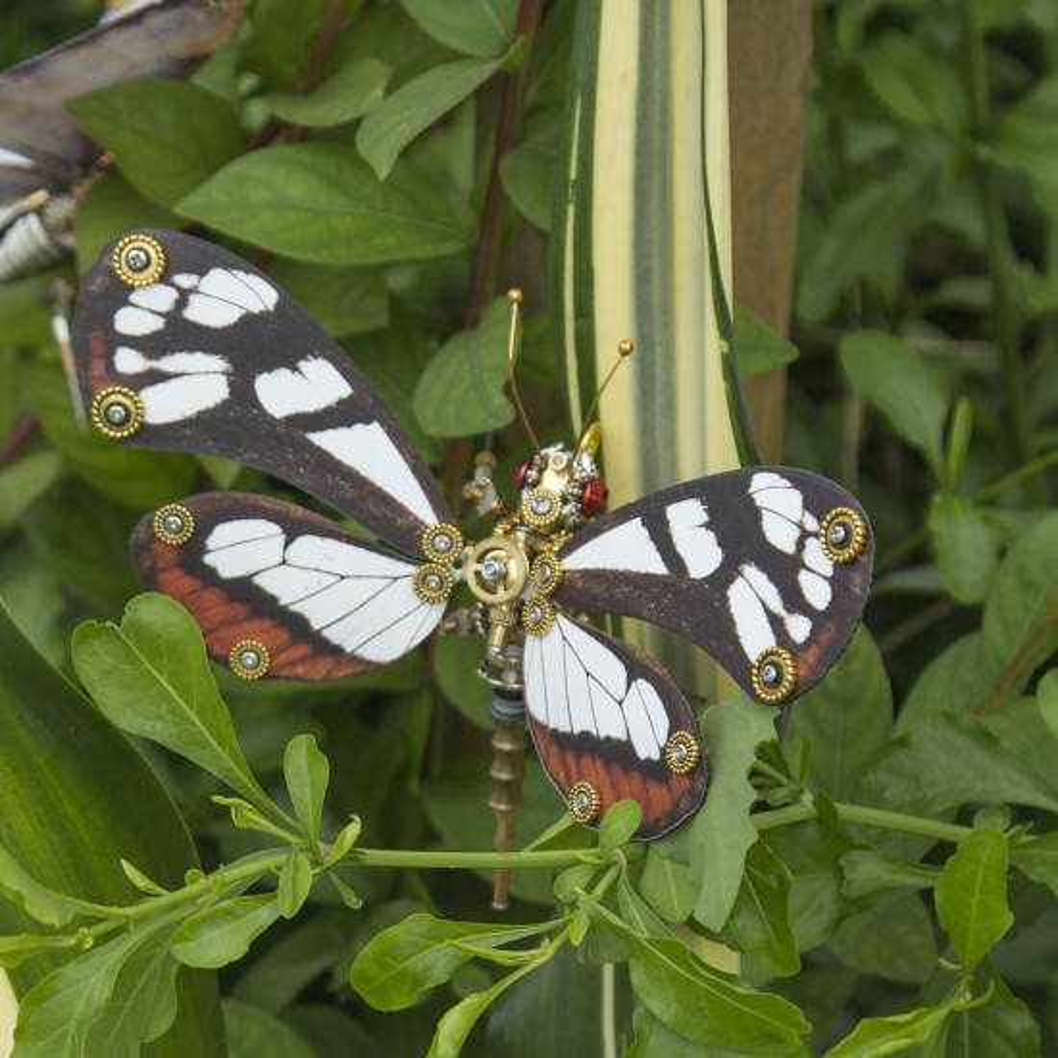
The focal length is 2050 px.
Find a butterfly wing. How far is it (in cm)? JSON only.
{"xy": [243, 381], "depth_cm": 31.1}
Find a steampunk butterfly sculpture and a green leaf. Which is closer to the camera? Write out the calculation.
Steampunk butterfly sculpture: pixel (518, 578), depth: about 30.1 cm
Green leaf: pixel (331, 208), depth: about 33.4 cm
Compare the depths: 30.1 < 33.4
Closer to the camera: steampunk butterfly sculpture
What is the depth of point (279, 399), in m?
0.310
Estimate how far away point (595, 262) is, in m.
0.305
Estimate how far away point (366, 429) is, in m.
0.310
